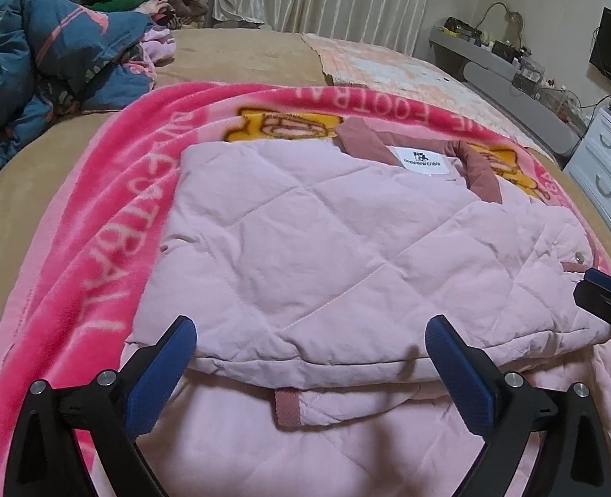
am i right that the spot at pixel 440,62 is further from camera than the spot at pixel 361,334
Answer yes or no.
Yes
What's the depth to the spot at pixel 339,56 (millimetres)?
Approx. 832 mm
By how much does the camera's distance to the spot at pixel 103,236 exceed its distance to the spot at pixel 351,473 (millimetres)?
Approx. 85 mm
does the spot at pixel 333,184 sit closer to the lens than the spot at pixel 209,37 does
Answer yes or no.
Yes
